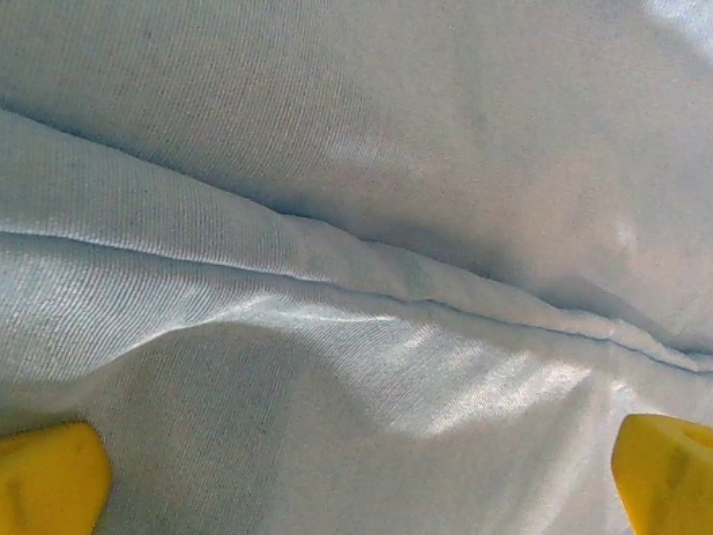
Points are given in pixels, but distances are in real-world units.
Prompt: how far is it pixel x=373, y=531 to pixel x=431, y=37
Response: roughly 10.9 centimeters

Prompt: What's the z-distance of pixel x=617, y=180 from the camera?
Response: roughly 13.9 centimeters

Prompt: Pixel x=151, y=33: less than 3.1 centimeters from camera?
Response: nope

